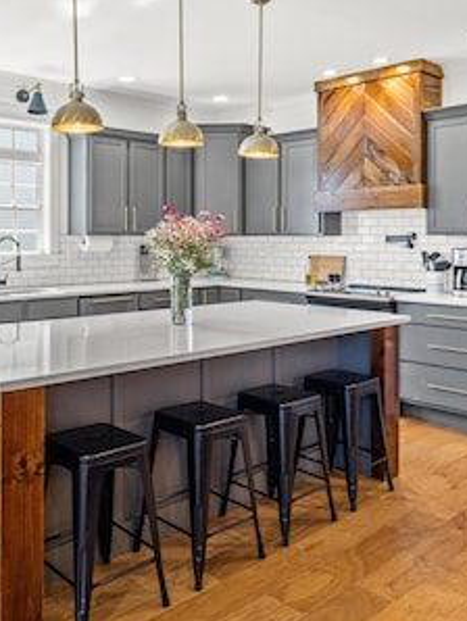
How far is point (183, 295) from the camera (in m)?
3.227
